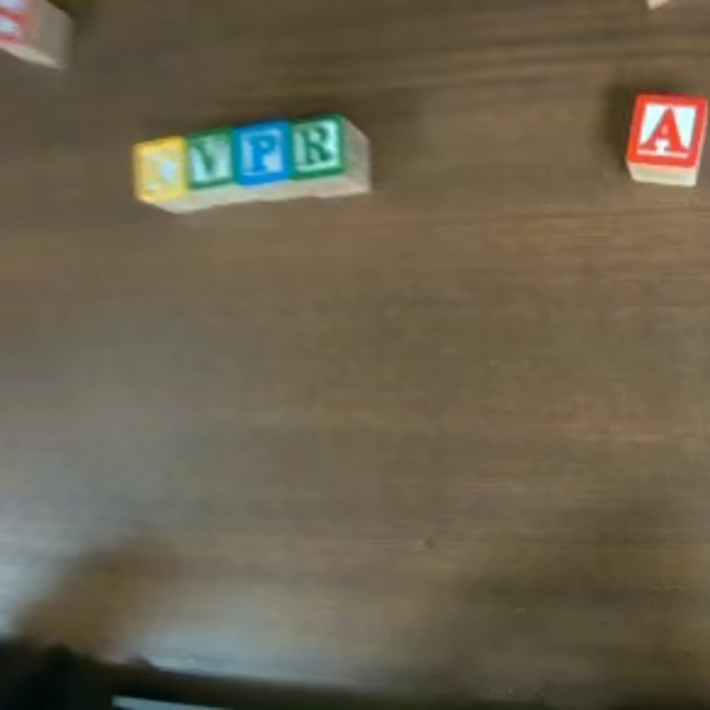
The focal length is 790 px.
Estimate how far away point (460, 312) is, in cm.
40.1
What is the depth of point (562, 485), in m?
0.387
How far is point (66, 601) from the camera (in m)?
0.471
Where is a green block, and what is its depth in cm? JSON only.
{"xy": [317, 132], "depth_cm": 38.9}
